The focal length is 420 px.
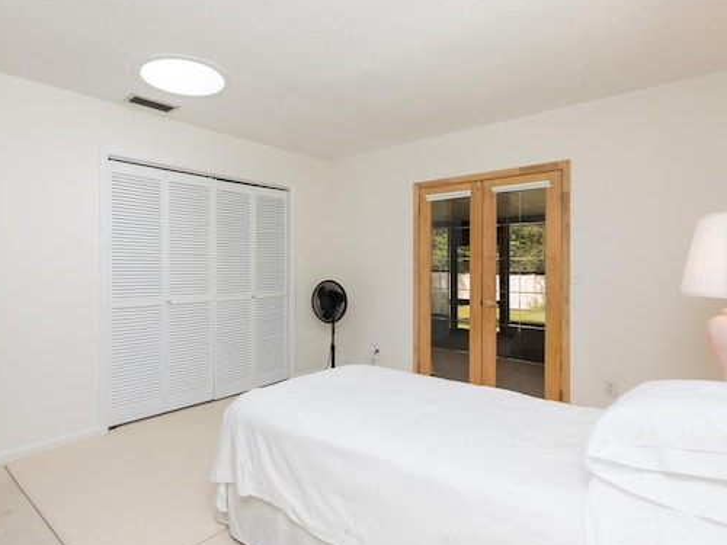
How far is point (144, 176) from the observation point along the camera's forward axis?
126 inches

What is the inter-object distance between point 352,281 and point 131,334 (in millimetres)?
2243

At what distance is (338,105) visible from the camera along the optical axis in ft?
10.2

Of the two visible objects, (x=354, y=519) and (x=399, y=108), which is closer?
(x=354, y=519)

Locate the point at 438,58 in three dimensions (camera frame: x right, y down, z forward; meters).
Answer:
(0.42, -1.23, 2.46)

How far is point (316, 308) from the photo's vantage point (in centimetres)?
438

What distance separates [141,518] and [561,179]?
348 cm

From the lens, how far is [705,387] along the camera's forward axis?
4.17 ft

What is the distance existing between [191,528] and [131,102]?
2.76 metres

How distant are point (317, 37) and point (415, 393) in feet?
6.06

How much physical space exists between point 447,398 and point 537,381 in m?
1.88

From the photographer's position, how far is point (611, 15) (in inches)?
82.6

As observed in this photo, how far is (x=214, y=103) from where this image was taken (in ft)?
9.89

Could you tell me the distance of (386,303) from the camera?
4.35 meters

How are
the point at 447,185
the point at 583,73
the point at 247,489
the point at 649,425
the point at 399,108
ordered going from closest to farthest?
1. the point at 649,425
2. the point at 247,489
3. the point at 583,73
4. the point at 399,108
5. the point at 447,185

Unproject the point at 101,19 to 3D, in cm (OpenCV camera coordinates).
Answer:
(-126, -121, 194)

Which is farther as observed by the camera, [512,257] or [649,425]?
[512,257]

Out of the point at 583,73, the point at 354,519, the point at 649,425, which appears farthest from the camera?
the point at 583,73

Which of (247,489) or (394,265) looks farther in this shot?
(394,265)

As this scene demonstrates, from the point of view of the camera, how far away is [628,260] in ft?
10.2

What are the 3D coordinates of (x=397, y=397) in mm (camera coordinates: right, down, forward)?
(147, 564, 1937)

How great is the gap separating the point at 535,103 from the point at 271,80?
1.93m

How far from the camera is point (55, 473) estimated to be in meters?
2.38
